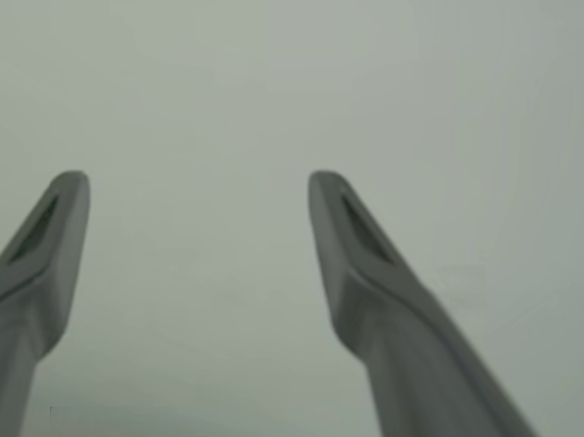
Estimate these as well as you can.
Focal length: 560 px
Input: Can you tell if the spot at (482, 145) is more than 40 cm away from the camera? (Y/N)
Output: Y
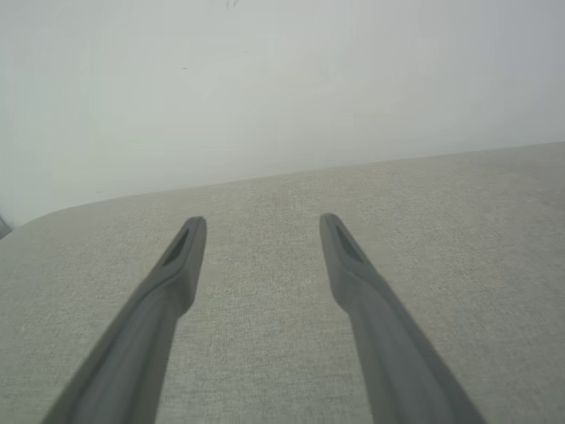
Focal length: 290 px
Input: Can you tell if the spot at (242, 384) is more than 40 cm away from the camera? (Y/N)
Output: N
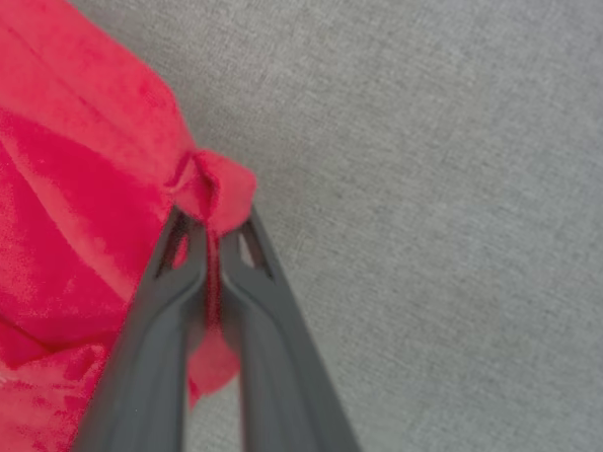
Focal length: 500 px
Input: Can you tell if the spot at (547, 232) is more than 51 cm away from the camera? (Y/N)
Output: N
